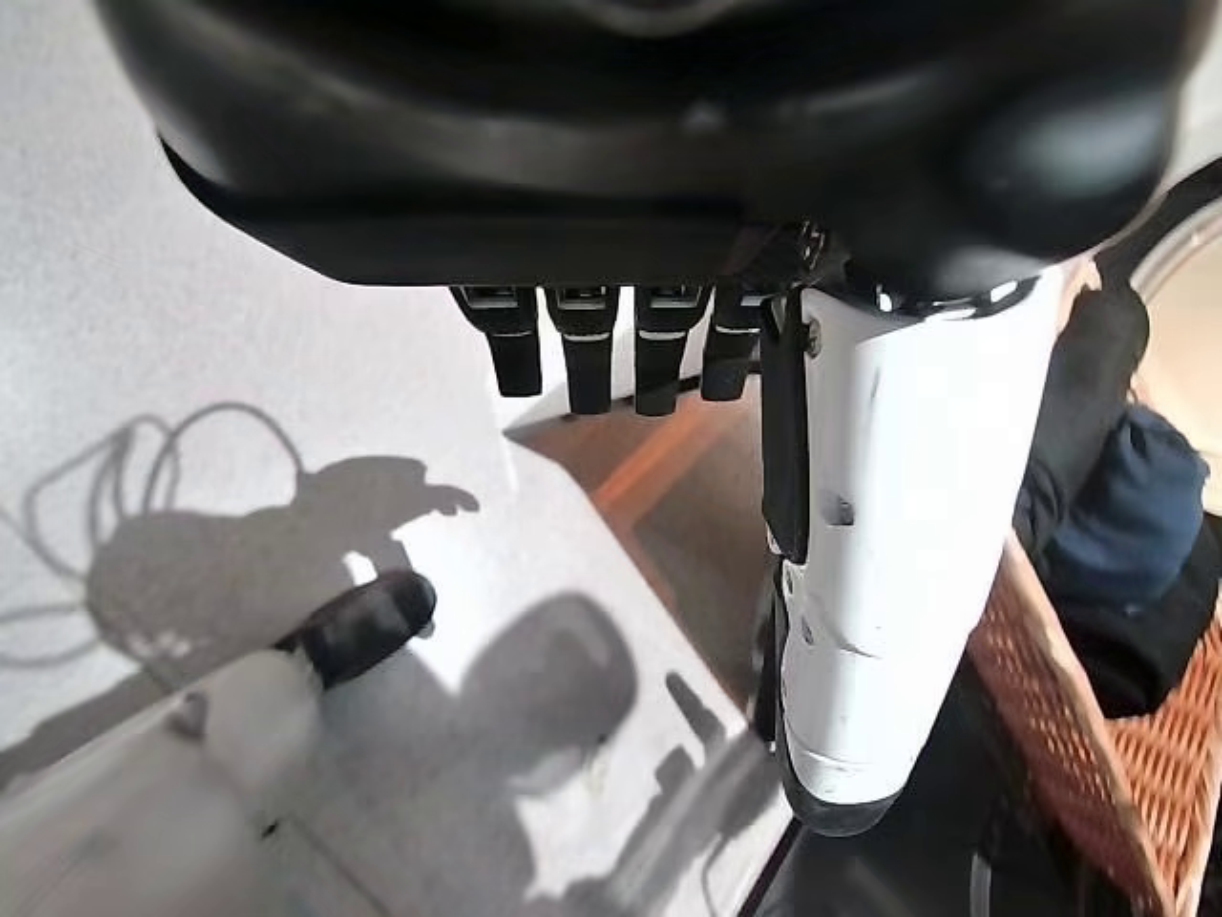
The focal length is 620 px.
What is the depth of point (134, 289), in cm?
49.4
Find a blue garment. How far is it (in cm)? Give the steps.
Pixel: (1127, 535)
Edges: (1090, 601), (1182, 436)
Span in the image = √((1182 − 1090)² + (601 − 436)²) = 189 px
Actual span ≈ 11.0 cm
Depth = focal length × actual span / span in the image = 620 × 11.0 / 189 = 36.1 cm
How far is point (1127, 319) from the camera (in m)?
0.397
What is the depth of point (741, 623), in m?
0.681
